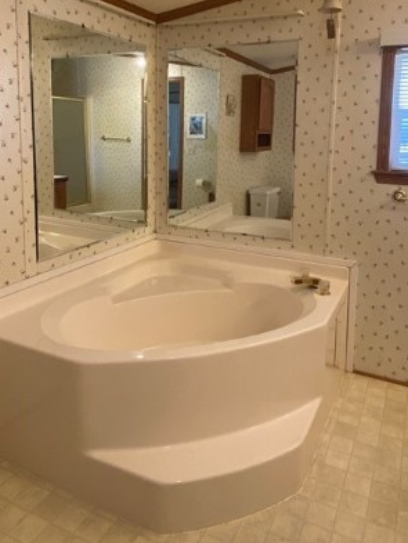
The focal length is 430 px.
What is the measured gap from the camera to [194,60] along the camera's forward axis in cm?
263

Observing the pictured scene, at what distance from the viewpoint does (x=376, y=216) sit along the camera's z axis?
235cm

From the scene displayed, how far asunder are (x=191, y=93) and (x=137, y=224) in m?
0.97

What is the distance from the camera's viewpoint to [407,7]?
1.93 m

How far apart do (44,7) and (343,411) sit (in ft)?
8.34

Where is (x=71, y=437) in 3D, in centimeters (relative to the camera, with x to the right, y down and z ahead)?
(-49, 59, 185)

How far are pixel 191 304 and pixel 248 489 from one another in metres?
1.03

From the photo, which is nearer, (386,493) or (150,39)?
(386,493)

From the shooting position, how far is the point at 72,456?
1879 mm

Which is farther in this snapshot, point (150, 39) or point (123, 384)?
point (150, 39)

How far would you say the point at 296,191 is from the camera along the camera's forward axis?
2.52m

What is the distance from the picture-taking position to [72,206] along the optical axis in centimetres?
248

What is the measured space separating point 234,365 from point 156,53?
6.94ft

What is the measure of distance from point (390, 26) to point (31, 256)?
221 cm

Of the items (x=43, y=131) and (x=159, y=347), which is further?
(x=159, y=347)

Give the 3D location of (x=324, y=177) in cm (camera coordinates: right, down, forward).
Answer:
(71, -56, 241)

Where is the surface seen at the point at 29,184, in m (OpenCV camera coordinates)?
(-0.84, -0.44, 2.08)

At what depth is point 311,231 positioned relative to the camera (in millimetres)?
2557

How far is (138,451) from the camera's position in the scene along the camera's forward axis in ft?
5.97

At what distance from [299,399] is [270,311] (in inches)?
22.7

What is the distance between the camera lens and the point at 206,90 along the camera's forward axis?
2683 mm

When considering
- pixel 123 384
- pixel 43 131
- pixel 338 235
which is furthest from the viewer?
pixel 338 235

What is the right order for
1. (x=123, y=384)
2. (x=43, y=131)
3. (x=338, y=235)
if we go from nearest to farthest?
(x=123, y=384) < (x=43, y=131) < (x=338, y=235)
